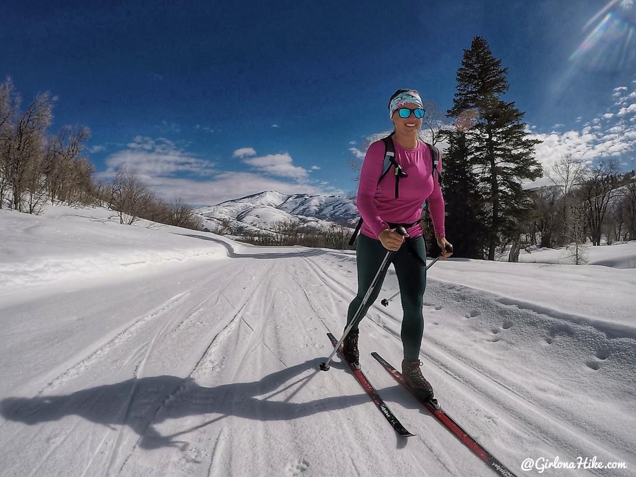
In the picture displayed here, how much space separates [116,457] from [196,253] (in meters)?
11.5

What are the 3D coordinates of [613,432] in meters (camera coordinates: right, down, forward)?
(1.63, 1.07, 1.52)

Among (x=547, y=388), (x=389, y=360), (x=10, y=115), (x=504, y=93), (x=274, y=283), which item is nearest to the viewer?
(x=547, y=388)

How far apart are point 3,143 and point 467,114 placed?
23844 millimetres

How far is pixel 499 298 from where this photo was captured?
3461 mm

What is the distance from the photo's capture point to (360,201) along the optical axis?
2.06 m

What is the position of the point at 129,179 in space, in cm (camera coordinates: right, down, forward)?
(-1374, -429, 2006)

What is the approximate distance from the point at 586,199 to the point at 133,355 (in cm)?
4806

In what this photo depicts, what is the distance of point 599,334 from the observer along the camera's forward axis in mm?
2256

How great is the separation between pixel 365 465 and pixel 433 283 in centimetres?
402

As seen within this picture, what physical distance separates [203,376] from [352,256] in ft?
31.4

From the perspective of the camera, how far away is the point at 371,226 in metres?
1.92

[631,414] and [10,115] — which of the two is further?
[10,115]

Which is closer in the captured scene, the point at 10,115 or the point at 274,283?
the point at 274,283

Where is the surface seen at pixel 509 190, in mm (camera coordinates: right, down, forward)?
(11067, -2789, 15859)

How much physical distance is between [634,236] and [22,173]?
60607 mm

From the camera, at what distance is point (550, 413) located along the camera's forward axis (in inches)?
68.4

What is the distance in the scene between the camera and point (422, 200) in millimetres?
2252

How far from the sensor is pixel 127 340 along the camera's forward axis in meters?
2.84

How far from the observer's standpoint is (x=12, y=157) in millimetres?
12227

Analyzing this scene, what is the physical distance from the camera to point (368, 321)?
3736 millimetres

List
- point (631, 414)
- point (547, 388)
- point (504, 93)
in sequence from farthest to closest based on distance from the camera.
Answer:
1. point (504, 93)
2. point (547, 388)
3. point (631, 414)

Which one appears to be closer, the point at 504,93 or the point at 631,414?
the point at 631,414
